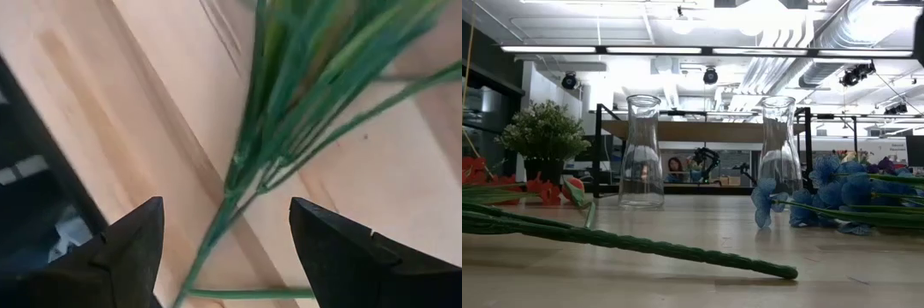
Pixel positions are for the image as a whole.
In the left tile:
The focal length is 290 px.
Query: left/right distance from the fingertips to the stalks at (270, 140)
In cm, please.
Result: Right by 1.9 cm.
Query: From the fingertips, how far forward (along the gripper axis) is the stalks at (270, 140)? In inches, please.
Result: 1.1 in.
